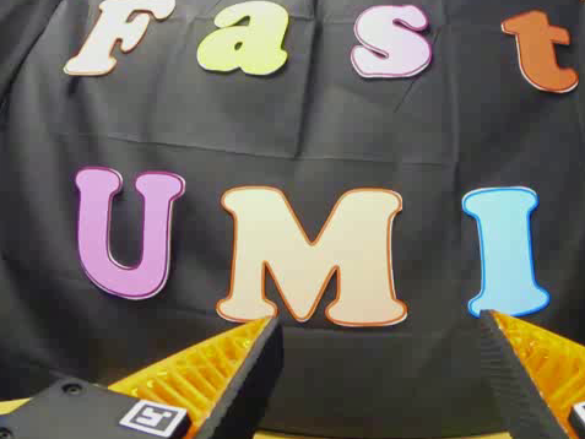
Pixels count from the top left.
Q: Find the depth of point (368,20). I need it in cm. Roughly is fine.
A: 77 centimeters
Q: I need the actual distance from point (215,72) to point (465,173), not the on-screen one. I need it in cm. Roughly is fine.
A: 60 centimeters
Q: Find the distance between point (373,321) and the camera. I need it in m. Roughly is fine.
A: 0.71 meters
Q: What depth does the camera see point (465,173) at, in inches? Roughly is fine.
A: 28 inches
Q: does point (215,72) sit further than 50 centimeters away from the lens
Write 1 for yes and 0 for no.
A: 1
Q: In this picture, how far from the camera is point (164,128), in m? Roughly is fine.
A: 0.81 meters
